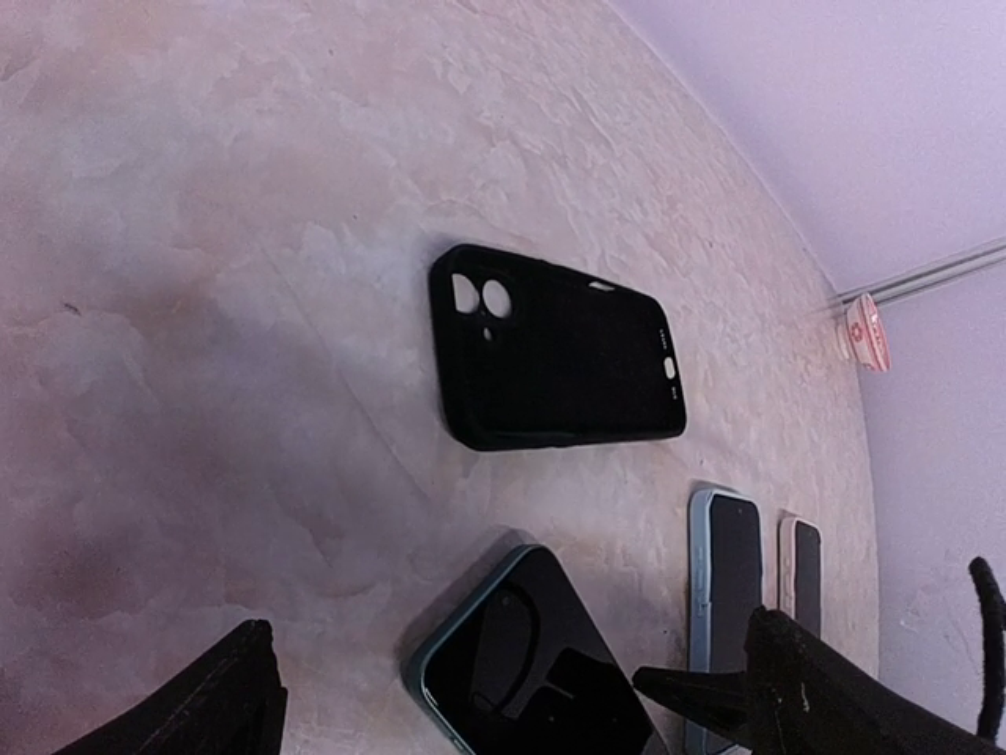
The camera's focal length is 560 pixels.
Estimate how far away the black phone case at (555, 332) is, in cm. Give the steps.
Actual size ≈ 7.8 cm
Edges: (550, 265), (565, 445)
Apparent size = √((565 − 550)² + (445 − 265)²) = 181 px
Depth = focal length × actual size ÷ apparent size = 560 × 7.8 ÷ 181 = 24.1 cm
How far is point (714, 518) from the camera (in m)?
0.28
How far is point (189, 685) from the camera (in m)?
0.07
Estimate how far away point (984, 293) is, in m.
0.66
